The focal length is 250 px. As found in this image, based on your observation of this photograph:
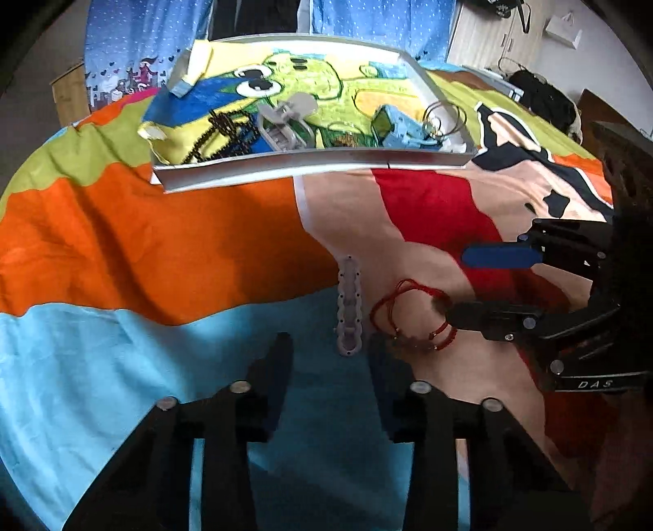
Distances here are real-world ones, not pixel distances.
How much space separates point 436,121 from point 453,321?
0.291 meters

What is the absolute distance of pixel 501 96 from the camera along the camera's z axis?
38.8 centimetres

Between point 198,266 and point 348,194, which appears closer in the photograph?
point 198,266

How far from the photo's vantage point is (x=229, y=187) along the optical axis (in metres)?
0.193

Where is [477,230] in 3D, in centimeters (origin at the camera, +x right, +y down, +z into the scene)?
(15.1, -4.5, 21.8)

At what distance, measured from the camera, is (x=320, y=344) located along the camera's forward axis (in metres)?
0.129

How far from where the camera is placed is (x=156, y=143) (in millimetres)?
156

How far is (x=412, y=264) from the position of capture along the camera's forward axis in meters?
0.163

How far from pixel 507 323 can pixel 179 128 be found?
0.317 metres

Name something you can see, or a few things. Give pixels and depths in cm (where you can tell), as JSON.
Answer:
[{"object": "bright patchwork cartoon bedspread", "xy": [163, 245], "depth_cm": 14.7}, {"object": "pale grey perforated strap-like band", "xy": [349, 304]}]

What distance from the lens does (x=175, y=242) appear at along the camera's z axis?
0.490 feet

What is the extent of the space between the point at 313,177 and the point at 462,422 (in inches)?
8.40

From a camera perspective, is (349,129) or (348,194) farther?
(349,129)

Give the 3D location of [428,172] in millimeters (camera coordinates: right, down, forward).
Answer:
(106, -109, 235)

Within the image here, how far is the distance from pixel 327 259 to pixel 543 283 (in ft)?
0.678

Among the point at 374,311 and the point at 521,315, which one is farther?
the point at 374,311

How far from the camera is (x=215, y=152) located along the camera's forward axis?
0.201 meters

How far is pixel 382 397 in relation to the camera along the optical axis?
0.079m
